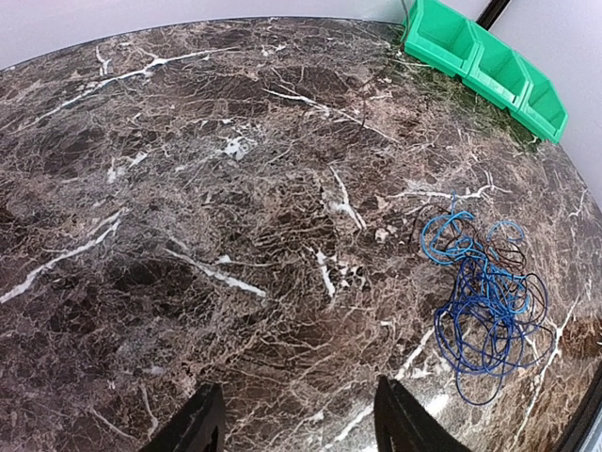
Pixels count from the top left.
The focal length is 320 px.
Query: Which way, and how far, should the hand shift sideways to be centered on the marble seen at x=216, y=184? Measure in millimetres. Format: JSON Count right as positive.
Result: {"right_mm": -70}
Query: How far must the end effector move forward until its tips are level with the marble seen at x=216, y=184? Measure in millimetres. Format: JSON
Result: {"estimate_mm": 202}
